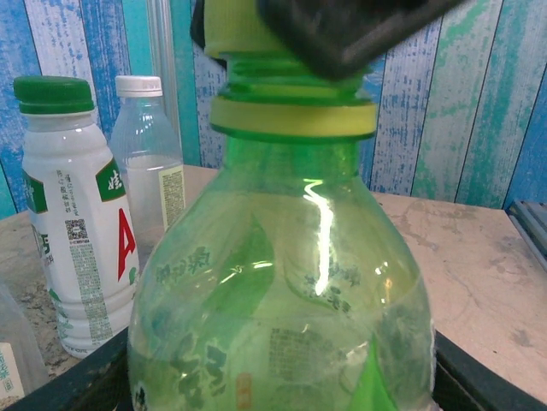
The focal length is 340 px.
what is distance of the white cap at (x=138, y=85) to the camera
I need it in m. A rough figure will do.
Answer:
0.30 meters
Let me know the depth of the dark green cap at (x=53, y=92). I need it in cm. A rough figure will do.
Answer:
19 centimeters
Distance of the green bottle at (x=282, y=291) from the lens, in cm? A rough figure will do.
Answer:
5 centimeters
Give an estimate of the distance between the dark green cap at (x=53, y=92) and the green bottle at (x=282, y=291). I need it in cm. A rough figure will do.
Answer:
21 centimeters
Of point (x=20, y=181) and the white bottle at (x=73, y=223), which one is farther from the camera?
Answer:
point (x=20, y=181)
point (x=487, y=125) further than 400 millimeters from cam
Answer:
yep
